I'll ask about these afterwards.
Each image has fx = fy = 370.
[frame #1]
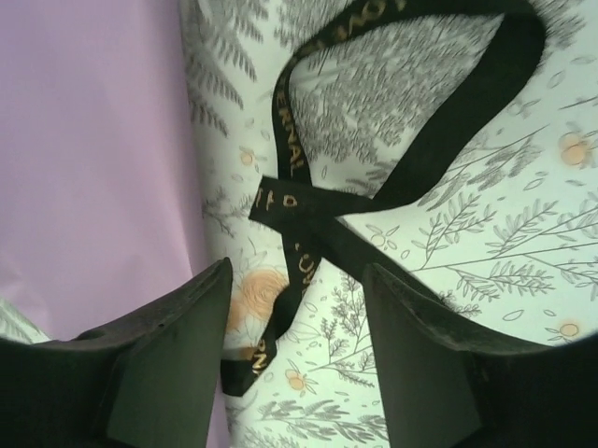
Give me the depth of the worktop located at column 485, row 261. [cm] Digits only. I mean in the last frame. 20.5
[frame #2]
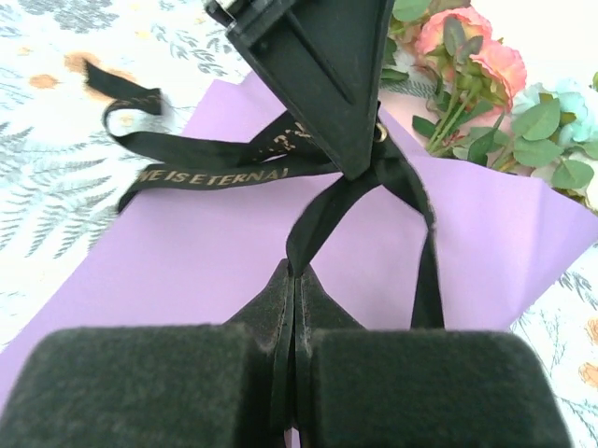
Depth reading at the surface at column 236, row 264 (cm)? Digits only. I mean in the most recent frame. 23.8
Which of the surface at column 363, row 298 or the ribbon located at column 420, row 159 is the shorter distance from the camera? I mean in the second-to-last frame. ribbon located at column 420, row 159
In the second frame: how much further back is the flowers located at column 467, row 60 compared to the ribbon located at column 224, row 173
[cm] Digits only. 11.5
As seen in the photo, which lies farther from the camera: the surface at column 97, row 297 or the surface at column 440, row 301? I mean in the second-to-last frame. surface at column 97, row 297
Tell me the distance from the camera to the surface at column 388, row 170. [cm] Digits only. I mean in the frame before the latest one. 20.6
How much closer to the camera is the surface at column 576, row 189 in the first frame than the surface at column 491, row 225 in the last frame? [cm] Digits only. 7.5
